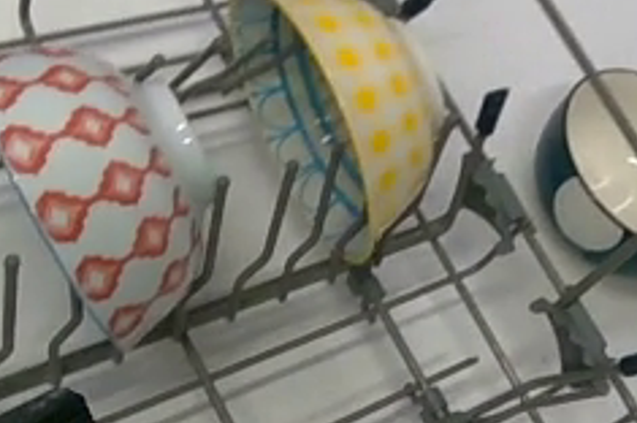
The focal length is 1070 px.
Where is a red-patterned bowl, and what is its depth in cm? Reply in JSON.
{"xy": [109, 172], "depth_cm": 33.7}
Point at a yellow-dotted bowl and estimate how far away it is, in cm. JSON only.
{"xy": [345, 79], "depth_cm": 37.8}
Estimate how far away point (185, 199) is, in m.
0.36
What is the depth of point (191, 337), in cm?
45.7
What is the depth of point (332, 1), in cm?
39.8
